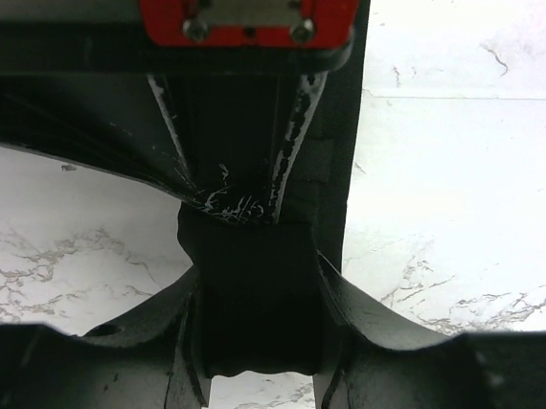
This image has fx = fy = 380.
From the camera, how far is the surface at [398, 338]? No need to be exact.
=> 66 mm
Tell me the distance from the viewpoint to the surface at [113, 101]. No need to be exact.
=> 72 mm
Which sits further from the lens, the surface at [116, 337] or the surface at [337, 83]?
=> the surface at [337, 83]
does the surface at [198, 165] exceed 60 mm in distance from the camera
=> yes
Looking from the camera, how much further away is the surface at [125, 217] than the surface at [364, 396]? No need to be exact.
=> 89 mm
